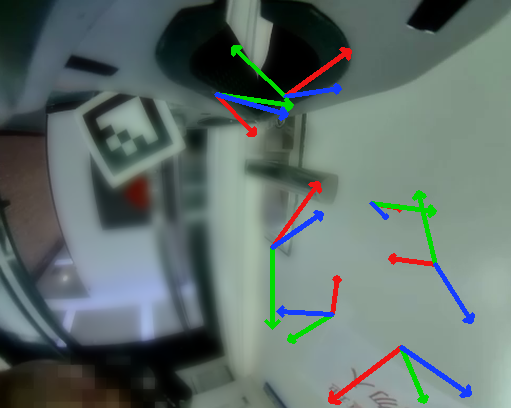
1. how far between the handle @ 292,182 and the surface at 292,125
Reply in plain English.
The real-world distance between the handle @ 292,182 and the surface at 292,125 is approximately 11.2 cm.
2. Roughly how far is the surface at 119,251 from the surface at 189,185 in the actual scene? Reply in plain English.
The estimated distance from the surface at 189,185 to the surface at 119,251 is 371.1 cm.
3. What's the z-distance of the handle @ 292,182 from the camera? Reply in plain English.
The picture puts the handle @ 292,182 at a depth of 11.8 cm.
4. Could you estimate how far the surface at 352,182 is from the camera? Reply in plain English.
Looking through the camera, the surface at 352,182 is about 14.0 cm away.
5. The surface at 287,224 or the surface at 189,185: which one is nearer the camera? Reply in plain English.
Out of the surface at 287,224 and the surface at 189,185, closest to the camera is the surface at 287,224.
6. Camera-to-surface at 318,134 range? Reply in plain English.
The surface at 318,134 has a depth from the camera of 16.5 cm.
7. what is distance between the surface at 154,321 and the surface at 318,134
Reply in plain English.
The distance of the surface at 154,321 from the surface at 318,134 is about 474.6 cm.
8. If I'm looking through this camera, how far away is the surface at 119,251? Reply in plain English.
The range from the camera to the surface at 119,251 is 283.6 cm.
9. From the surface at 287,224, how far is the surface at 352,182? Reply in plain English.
The distance separating the surface at 287,224 and the surface at 352,182 is roughly 11.1 cm.
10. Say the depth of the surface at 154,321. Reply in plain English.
The estimated depth of the surface at 154,321 from the camera is 298.8 cm.
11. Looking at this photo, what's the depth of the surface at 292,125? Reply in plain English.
Along the camera's viewing axis, the surface at 292,125 is 18.8 cm out.
